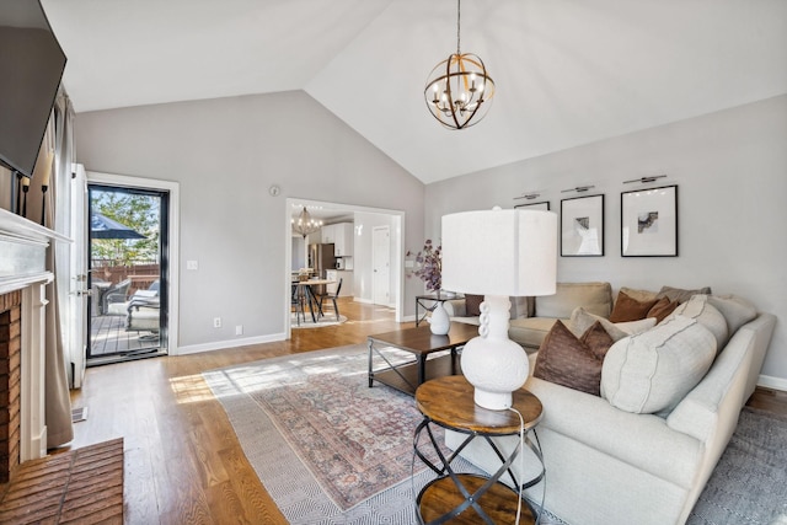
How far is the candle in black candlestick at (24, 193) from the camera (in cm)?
167.9
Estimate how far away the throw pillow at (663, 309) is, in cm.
311.7
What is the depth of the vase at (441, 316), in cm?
326.2
